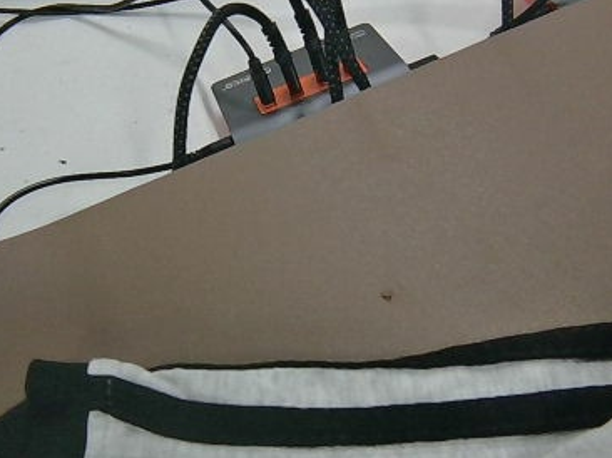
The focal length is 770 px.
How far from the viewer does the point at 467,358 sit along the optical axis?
227 mm

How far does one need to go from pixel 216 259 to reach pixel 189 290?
1.4cm

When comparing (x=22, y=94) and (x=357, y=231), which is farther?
(x=22, y=94)

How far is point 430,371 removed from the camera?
0.223 m

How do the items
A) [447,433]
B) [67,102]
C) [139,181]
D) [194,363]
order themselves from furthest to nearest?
1. [67,102]
2. [139,181]
3. [194,363]
4. [447,433]

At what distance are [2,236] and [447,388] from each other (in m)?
0.277

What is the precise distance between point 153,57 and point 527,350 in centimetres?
31.0

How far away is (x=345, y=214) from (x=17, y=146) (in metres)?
0.252

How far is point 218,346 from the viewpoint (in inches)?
9.69

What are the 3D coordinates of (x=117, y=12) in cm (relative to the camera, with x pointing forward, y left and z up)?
(48.1, 11.6, 13.4)

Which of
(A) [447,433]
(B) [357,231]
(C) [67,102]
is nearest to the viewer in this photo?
(A) [447,433]

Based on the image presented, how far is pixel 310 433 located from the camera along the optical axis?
0.219 m

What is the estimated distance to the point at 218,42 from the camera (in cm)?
45.4

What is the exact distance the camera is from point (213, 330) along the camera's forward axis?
24.9 centimetres

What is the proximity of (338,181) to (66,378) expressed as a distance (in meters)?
0.110

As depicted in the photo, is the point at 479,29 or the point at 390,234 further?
the point at 479,29

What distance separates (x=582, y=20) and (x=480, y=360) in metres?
0.144

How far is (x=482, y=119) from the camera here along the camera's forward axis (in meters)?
0.275

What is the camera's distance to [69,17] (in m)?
0.486

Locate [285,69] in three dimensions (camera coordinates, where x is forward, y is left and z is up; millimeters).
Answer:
(373, 10, 77)

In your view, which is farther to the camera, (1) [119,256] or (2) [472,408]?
(1) [119,256]

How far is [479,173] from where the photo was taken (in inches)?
10.40

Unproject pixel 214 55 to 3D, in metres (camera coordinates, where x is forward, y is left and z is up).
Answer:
(0.449, 0.053, 0.100)
